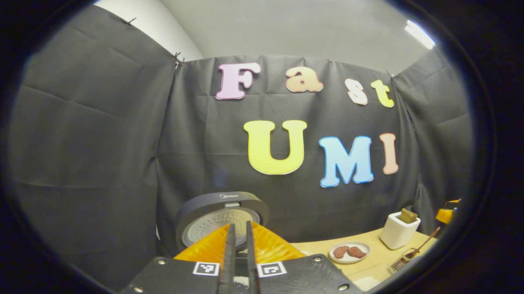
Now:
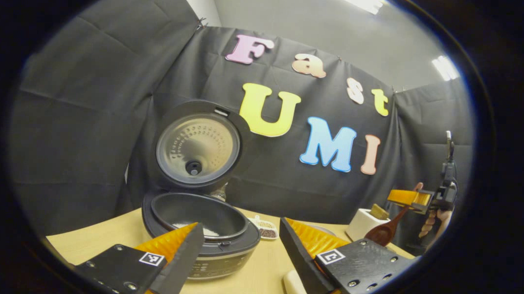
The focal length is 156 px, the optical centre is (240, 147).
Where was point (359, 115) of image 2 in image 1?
[368, 117]
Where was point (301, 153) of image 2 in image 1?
[321, 179]
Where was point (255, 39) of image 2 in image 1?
[238, 66]
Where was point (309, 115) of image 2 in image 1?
[319, 137]
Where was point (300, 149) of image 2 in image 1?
[319, 175]
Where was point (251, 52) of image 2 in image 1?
[239, 83]
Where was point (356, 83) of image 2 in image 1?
[354, 83]
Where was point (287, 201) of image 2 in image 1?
[317, 224]
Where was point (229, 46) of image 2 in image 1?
[215, 82]
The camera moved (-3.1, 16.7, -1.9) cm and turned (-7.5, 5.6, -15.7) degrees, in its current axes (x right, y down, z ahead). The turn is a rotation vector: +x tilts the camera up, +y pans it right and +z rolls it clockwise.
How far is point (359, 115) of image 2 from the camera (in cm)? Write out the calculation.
Match in image 1: (368, 117)
Lens distortion: too large to triangulate
Estimated depth ≈ 85.9 cm
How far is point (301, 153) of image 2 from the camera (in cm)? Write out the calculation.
Match in image 1: (321, 179)
Lens distortion: too large to triangulate
Estimated depth ≈ 88.2 cm
